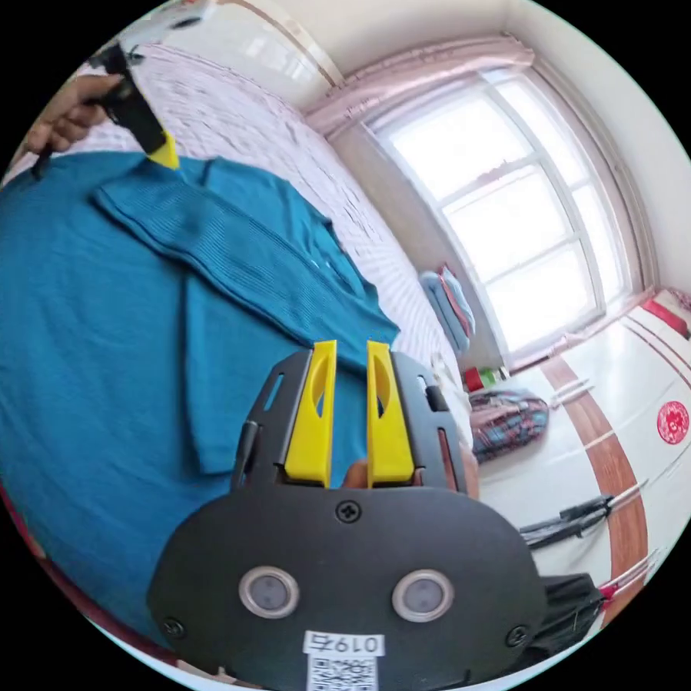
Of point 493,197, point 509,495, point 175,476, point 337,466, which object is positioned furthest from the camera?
point 493,197

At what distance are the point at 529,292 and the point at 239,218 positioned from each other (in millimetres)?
3337

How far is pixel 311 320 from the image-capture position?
443 millimetres

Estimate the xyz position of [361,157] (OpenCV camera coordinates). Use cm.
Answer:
(17.8, -228.2, 204.6)

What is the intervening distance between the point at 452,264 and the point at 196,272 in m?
2.65

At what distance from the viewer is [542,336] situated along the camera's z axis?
238.6cm

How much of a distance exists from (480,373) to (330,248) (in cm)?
294.6

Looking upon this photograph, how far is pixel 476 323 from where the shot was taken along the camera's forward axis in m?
2.50

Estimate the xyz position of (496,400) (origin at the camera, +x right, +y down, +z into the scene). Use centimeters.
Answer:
(150.5, 55.0, 180.1)

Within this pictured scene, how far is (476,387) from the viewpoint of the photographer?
8.145 ft

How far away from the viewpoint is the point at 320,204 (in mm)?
846

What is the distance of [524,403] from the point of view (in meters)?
1.62

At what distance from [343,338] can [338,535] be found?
0.47m

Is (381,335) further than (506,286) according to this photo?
No

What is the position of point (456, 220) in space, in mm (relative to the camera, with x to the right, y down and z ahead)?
(1430, -1613, 2313)

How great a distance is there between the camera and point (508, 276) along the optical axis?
2.31 metres

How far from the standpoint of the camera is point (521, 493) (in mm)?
1188

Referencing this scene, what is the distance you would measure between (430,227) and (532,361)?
228.5cm

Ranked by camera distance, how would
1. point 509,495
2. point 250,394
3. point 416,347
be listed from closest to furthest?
point 250,394 < point 416,347 < point 509,495

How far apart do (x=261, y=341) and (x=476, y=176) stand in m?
3.20

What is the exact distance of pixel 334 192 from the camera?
1.13m

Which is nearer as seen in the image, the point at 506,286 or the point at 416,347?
the point at 416,347

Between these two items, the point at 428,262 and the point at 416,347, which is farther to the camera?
the point at 428,262
